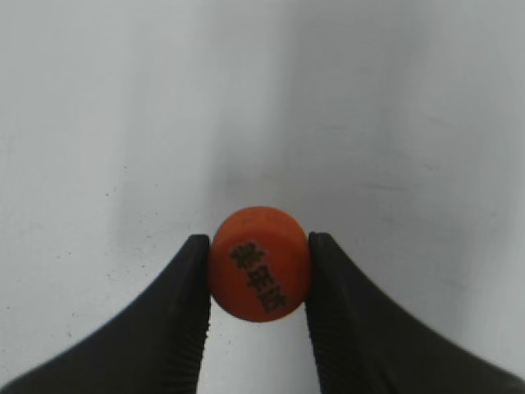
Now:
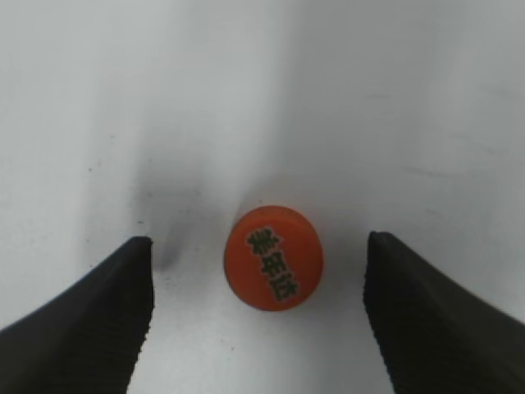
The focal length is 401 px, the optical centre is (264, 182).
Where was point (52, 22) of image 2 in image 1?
[76, 78]
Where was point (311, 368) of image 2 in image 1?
[296, 355]
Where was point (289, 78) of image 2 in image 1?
[267, 115]
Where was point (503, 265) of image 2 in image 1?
[448, 260]
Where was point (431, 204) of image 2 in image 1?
[386, 212]
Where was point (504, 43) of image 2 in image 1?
[434, 83]
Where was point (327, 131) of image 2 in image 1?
[300, 156]
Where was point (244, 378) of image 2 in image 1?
[240, 367]
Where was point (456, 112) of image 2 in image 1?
[400, 137]
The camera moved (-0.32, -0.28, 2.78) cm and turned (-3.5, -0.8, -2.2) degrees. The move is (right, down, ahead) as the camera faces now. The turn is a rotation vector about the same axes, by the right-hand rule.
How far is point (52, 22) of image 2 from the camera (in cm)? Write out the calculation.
In image 1: (76, 78)
Lens distortion: small
Corrected for the turn = (76, 78) rotated by (3.5, 0.8, 2.2) degrees = (84, 45)
Shift in x = 84 − 52 = 32 px
Pixels from centre = 84 − 264 = -180 px
Depth = (focal length × move right − pixels from centre × move ahead) / shift = (401 × (-0.32) − (-180) × 2.78) / 32 = (-128.32 − (-500.4)) / 32 = 372.08 / 32 = 11.6 cm
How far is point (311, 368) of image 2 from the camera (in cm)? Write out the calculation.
In image 1: (296, 355)
Lens distortion: small
Corrected for the turn = (296, 355) rotated by (3.5, 0.8, 2.2) degrees = (295, 328)
Shift in y = 328 − 368 = -40 px
Pixels from centre = 328 − 182 = 146 px
Depth = (focal length × move down − pixels from centre × move ahead) / shift = (401 × (-0.28) − 146 × 2.78) / (-40) = (-112.28 − 405.88) / (-40) = -518.16 / (-40) = 13.0 cm
